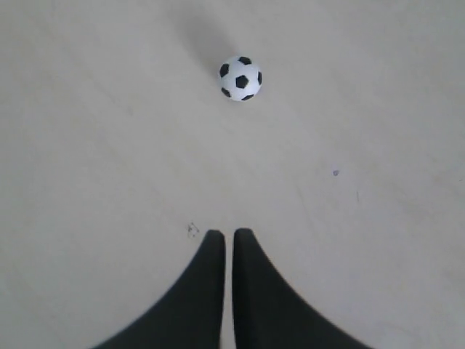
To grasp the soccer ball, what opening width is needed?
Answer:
1.3 inches
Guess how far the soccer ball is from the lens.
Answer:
10.6 inches
